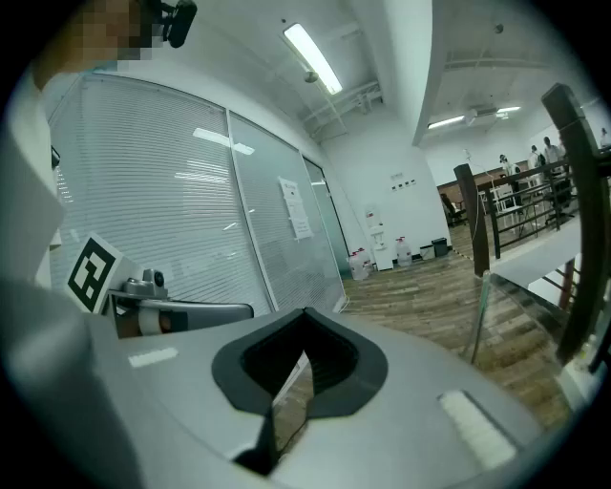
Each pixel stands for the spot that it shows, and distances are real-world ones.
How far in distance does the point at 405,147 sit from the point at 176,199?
3.51 meters

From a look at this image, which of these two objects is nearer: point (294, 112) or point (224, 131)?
point (224, 131)

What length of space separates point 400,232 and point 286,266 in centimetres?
243.5

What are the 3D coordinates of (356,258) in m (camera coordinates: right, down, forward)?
(0.978, 0.386, 2.624)

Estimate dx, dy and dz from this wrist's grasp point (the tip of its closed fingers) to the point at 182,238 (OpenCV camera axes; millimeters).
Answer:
(-623, -51, 509)

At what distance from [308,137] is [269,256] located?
110.34 inches

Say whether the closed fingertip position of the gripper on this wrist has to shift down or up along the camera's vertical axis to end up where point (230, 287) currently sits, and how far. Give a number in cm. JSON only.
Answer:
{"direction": "down", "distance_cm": 24.0}

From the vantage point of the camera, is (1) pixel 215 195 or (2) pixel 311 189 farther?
(2) pixel 311 189

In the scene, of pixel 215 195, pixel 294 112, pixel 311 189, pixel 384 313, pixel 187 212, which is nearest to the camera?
pixel 187 212

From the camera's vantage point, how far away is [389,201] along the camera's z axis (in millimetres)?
2577

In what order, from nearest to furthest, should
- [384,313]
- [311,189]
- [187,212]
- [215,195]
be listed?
[187,212], [215,195], [384,313], [311,189]

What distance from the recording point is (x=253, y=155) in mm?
1203

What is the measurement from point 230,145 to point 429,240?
3338mm

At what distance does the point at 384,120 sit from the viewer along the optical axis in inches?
90.72

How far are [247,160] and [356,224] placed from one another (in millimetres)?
2432

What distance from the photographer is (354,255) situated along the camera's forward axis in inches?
105.43

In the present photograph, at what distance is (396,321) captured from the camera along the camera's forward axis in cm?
115.7

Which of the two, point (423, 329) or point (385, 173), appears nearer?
point (423, 329)

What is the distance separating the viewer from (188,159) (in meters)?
0.69

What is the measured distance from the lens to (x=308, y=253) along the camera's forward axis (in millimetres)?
1551

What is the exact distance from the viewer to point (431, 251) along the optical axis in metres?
2.18

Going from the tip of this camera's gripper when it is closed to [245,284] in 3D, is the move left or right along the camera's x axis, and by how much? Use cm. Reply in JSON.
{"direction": "left", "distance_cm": 37.0}

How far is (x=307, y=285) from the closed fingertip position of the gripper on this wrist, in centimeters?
136.0

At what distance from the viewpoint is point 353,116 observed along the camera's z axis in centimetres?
260.2

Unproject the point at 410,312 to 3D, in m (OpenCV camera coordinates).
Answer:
(1.075, 0.766, 1.186)

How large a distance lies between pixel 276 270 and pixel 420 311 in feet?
4.78

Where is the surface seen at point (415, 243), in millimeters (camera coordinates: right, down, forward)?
(2149, 100, 2394)
